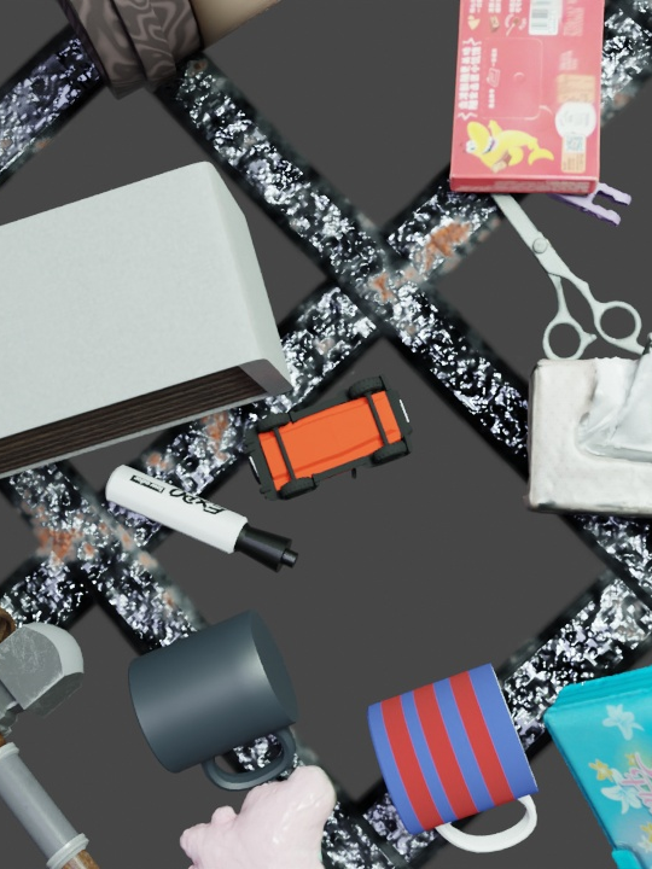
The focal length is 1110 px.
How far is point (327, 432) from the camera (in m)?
0.647
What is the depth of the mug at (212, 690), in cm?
65.7
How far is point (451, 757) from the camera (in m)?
0.600
